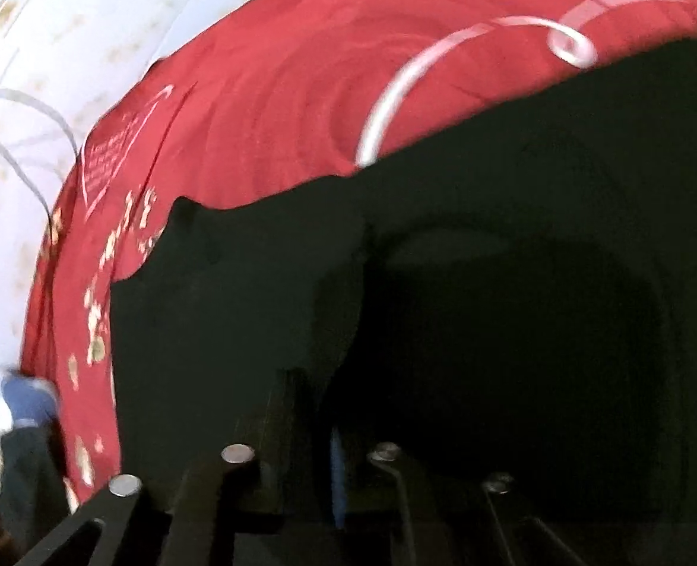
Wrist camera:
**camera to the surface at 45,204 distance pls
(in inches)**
around 17.5 in

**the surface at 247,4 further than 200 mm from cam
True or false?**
true

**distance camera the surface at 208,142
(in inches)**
around 8.9 in

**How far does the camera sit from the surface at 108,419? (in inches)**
around 9.8 in

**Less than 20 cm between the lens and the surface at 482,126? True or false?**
true

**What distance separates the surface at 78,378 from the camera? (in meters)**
around 0.320 m

